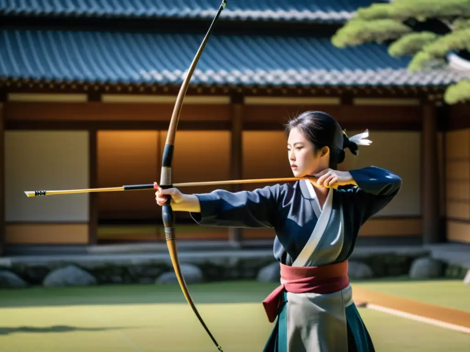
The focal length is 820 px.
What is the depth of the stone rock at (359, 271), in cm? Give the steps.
Endpoints: (348, 272), (373, 272)
Actual span: about 33.3 cm
Apparent span = 373 - 348 = 25 px
Depth = focal length * actual span / apparent span = 820 * 33.3 / 25 = 1092.2 cm
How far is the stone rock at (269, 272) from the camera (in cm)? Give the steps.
Endpoints: (257, 275), (280, 275)
Actual span: about 29.6 cm
Apparent span = 280 - 257 = 23 px
Depth = focal length * actual span / apparent span = 820 * 29.6 / 23 = 1055.3 cm
